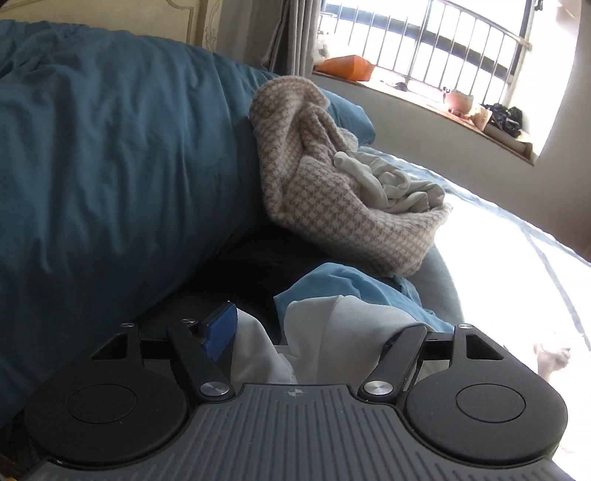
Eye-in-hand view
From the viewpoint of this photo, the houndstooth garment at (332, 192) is 13.4 inches away.
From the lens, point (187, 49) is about 14.1 inches away.
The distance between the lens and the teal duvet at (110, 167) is 8.2 inches.
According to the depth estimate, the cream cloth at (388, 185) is 15.8 inches from the camera.
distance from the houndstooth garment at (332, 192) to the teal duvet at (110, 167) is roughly 10.0 inches
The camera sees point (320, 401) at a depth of 2.3 inches.
